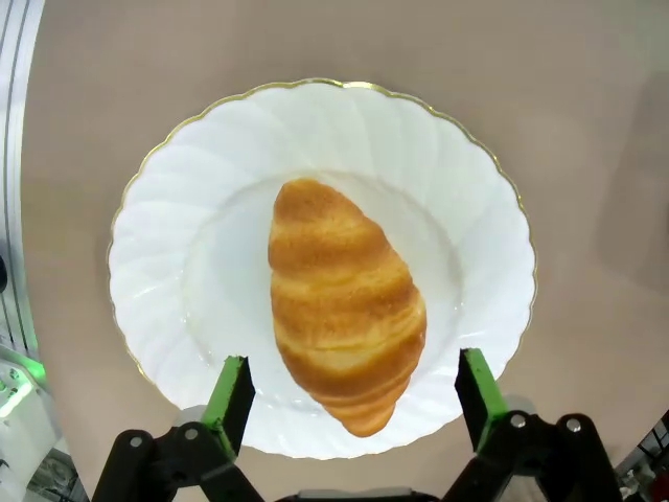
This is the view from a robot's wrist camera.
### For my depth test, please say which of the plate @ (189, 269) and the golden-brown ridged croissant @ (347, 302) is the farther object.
the plate

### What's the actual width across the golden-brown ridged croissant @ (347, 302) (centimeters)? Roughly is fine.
~6 cm

